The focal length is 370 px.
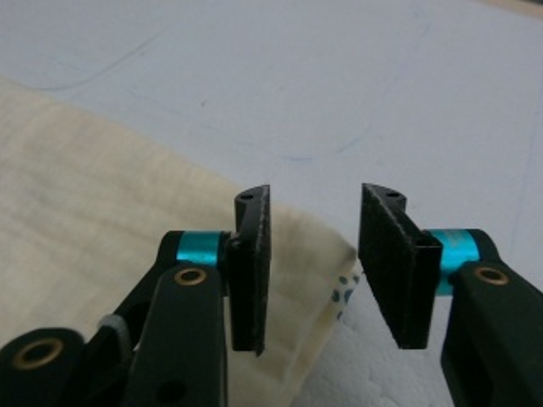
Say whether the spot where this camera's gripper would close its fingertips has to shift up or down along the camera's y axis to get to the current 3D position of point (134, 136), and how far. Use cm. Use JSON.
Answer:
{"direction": "up", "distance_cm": 3.8}

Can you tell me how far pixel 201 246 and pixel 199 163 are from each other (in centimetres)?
8.5

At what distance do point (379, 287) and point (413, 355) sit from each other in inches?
1.54

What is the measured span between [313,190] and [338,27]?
13.0 cm

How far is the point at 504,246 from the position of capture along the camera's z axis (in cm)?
13.8

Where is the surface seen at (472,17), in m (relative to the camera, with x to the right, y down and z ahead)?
(0.133, -0.123, 0.239)

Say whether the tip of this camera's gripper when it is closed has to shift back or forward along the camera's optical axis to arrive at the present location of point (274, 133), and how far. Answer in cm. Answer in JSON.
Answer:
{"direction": "forward", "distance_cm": 5.8}

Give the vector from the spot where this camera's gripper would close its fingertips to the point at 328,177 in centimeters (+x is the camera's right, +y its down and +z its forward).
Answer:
(1.3, -2.0, 4.4)

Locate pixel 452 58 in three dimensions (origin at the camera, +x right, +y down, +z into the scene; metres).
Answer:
(0.105, -0.084, 0.211)

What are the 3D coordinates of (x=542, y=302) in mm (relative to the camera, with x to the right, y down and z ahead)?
(46, 17, 61)

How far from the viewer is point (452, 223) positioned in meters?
0.144

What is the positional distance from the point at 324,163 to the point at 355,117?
0.035 meters

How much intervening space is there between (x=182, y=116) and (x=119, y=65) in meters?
0.056

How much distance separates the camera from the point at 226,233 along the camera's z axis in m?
0.083

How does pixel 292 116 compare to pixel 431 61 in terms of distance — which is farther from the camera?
pixel 431 61

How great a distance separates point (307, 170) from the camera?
15.8cm

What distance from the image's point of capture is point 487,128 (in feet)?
0.580

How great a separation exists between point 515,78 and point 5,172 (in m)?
0.256

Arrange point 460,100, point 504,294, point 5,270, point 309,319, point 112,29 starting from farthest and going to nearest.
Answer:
point 112,29 > point 460,100 > point 5,270 > point 309,319 > point 504,294

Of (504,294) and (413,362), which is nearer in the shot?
(504,294)

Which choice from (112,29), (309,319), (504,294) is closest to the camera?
(504,294)

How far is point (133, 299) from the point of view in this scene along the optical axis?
0.230 ft

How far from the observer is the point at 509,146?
170mm

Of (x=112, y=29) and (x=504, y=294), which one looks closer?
(x=504, y=294)

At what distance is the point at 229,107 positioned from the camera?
18.0 centimetres

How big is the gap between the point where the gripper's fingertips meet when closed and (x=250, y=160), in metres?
0.059

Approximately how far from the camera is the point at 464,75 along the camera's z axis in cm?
20.2
